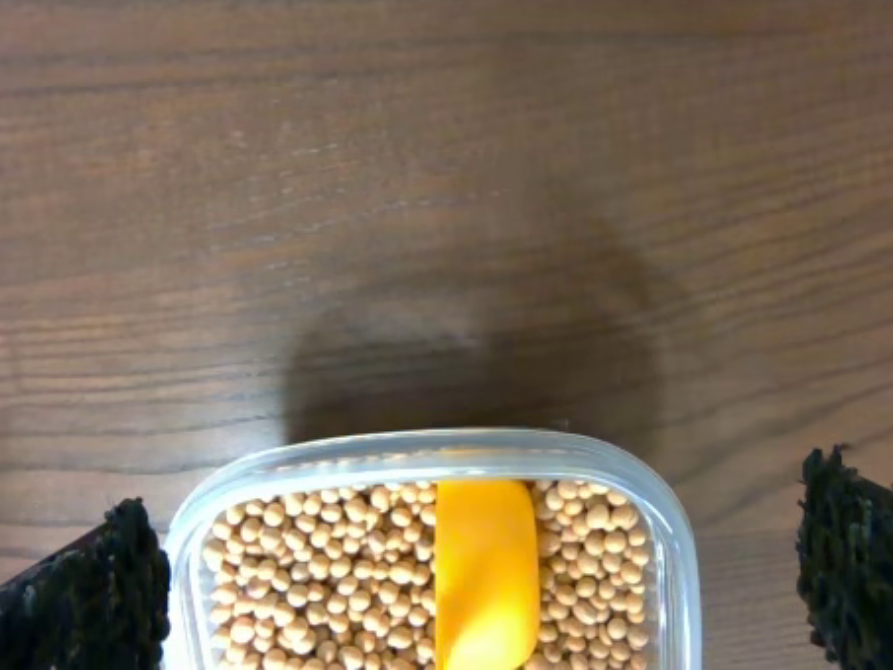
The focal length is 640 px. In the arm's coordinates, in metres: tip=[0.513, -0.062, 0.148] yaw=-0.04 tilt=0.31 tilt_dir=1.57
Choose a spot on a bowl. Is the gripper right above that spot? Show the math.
Bowl: at (448, 454)
Spot straight below the gripper: (464, 356)
Error right in the image ≈ -0.003 m
Error up in the image ≈ -0.016 m
Image right, in the arm's axes = (cos(yaw), sin(yaw)) = (cos(-0.04), sin(-0.04)) = (0.999, -0.040)
Image up, in the arm's axes = (-sin(yaw), cos(yaw)) = (0.040, 0.999)
Move = error right · image right + error up · image up = -0.003 · (0.999, -0.040) + (-0.016) · (0.040, 0.999) = (-0.004, -0.016) m
New position = tip + move = (0.513, -0.062) + (-0.004, -0.016) = (0.509, -0.078) m
Distance to move = √((-0.004)² + (-0.016)²) = 0.016 m
Lined up (within 0.02 m)? 0.016 < 0.02, so yes
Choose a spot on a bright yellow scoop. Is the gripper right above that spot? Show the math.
Bright yellow scoop: at (487, 533)
Spot straight below the gripper: (464, 356)
Error right in the image ≈ 0.008 m
Error up in the image ≈ -0.041 m
Image right, in the arm's axes = (cos(yaw), sin(yaw)) = (cos(-0.04), sin(-0.04)) = (0.999, -0.040)
Image up, in the arm's axes = (-sin(yaw), cos(yaw)) = (0.040, 0.999)
Move = error right · image right + error up · image up = 0.008 · (0.999, -0.040) + (-0.041) · (0.040, 0.999) = (0.006, -0.041) m
New position = tip + move = (0.513, -0.062) + (0.006, -0.041) = (0.519, -0.103) m
Distance to move = √(0.006² + (-0.041)²) = 0.041 m
Lined up (within 0.02 m)? 0.041 ≥ 0.02, so no
